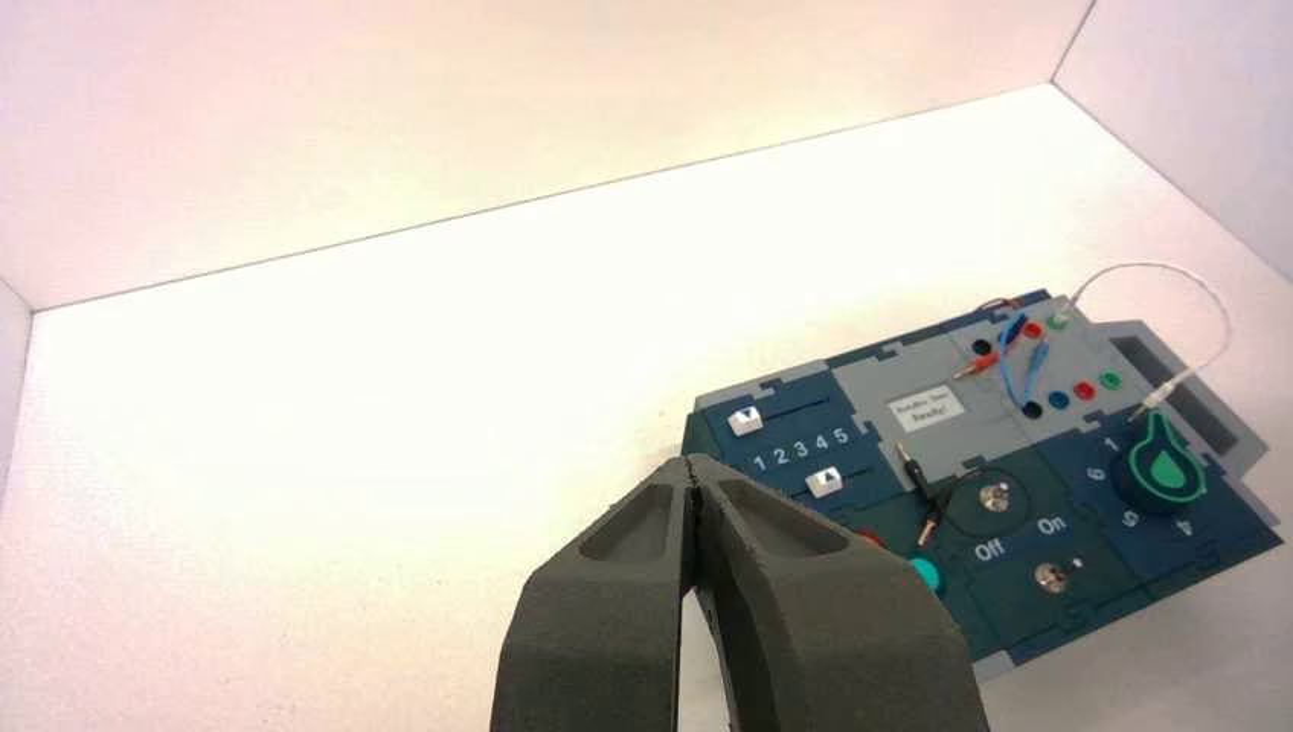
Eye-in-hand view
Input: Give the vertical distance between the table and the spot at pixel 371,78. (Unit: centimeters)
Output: 15.5
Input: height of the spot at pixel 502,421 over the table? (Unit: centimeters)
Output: 0.0
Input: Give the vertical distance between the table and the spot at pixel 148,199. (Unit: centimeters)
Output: 8.7
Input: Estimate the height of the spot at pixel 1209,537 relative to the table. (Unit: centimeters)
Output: 8.6
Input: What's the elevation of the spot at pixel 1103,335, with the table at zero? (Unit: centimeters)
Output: 8.5
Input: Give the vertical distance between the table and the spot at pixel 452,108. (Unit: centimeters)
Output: 11.6
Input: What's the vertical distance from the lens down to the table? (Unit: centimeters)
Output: 47.0
